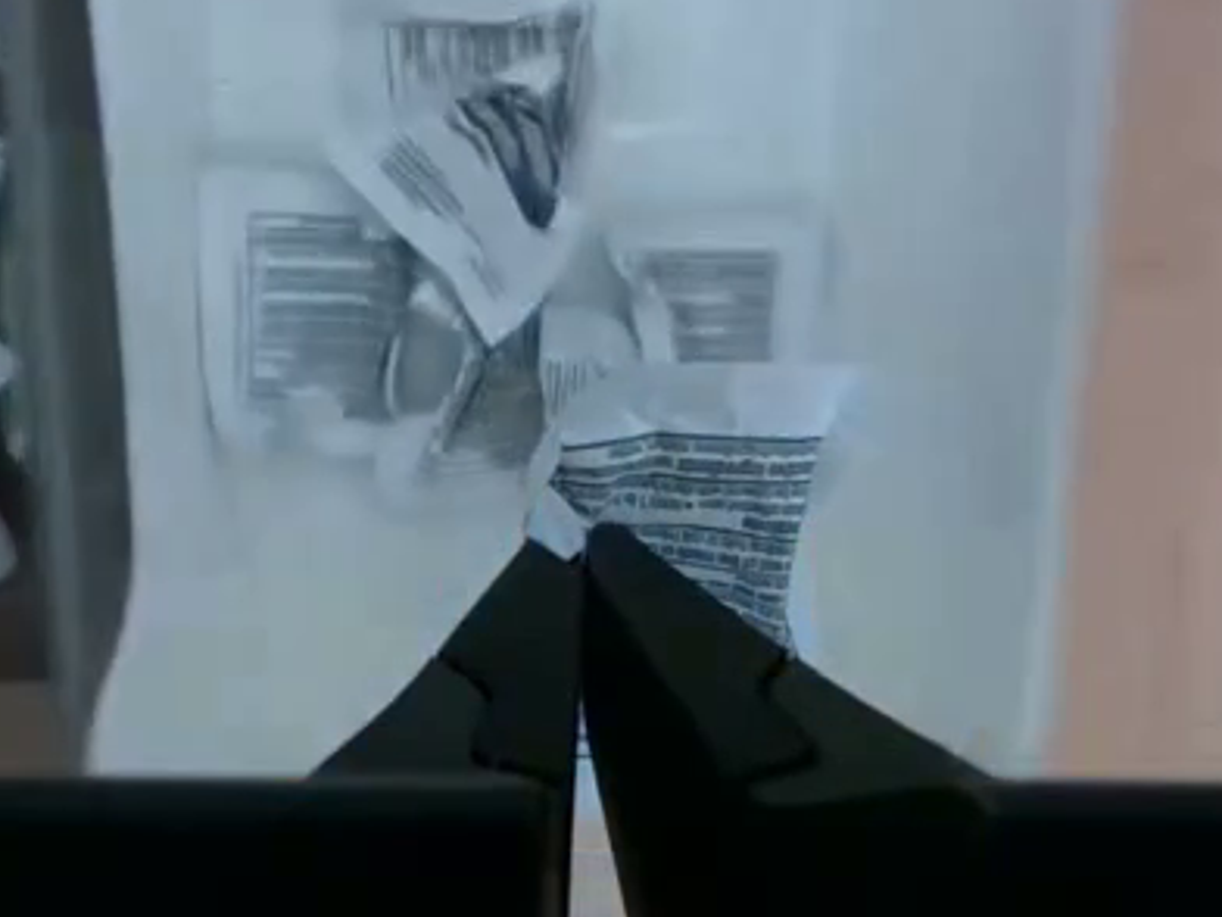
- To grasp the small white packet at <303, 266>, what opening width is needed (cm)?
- 4.1 centimeters, roughly.
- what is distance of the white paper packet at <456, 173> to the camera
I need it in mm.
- Around 189 millimeters.
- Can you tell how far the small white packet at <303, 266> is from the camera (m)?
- 0.200 meters, roughly.
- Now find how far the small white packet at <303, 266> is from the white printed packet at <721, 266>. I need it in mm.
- Roughly 84 millimeters.
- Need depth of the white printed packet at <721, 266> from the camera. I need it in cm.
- About 20.5 centimeters.
